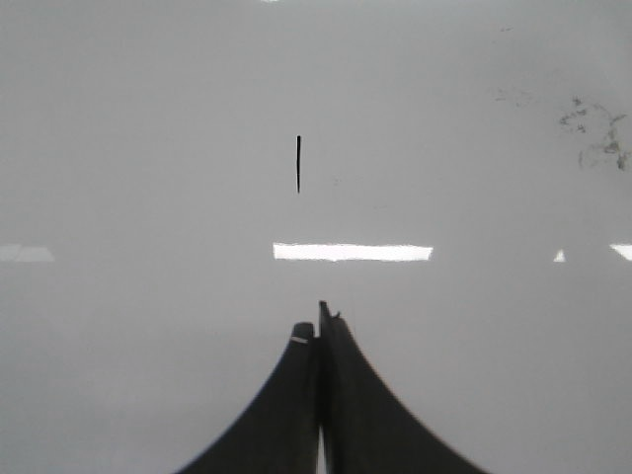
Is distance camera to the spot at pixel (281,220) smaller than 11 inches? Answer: no
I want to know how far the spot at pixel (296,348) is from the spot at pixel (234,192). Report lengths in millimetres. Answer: 283
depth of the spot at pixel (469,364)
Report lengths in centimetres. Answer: 35.6
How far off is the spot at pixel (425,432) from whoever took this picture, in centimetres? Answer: 6.9
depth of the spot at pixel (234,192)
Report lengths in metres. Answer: 0.371
